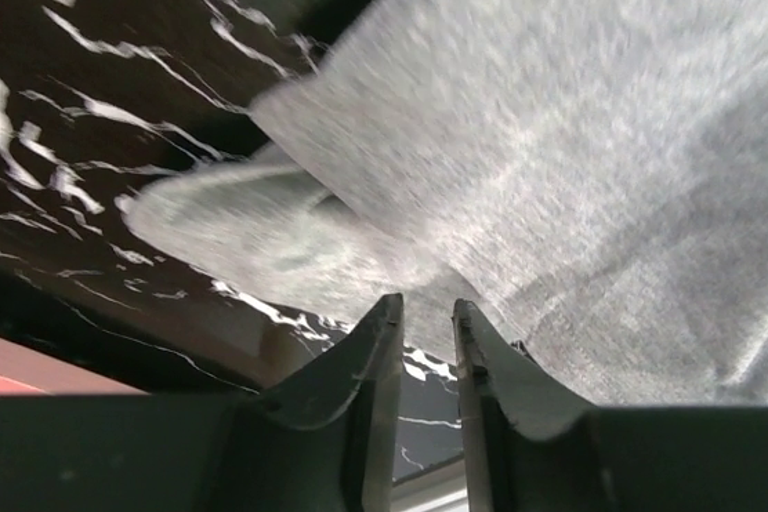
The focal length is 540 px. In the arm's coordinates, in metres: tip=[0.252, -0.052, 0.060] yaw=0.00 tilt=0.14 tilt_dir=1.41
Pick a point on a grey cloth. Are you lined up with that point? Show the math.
Grey cloth: at (594, 127)
Where the gripper would land: (428, 243)
Gap right in the image ≈ 0.044 m
Gap up in the image ≈ 0.043 m
Image right, in the arm's axes = (cos(yaw), sin(yaw)) = (cos(0.00), sin(0.00)) = (1.000, 0.000)
Image up, in the arm's axes = (-sin(yaw), cos(yaw)) = (0.000, 1.000)
Move = gap right × image right + gap up × image up = 0.044 × (1.000, 0.000) + 0.043 × (0.000, 1.000) = (0.044, 0.043) m
Goal = tip + move = (0.252, -0.052) + (0.044, 0.043) = (0.296, -0.009) m
Length of the move = √(0.044² + 0.043²) = 0.062 m
Lined up (within 0.02 m)? 0.062 ≥ 0.02, so no
